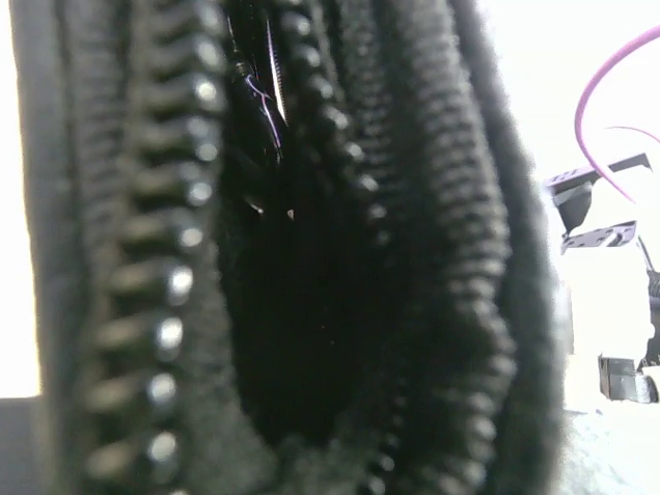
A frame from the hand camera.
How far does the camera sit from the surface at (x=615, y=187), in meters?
0.432 meters from the camera.

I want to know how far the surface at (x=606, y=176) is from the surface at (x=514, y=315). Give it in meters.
Around 0.503 meters.

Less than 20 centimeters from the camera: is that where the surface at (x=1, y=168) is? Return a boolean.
false

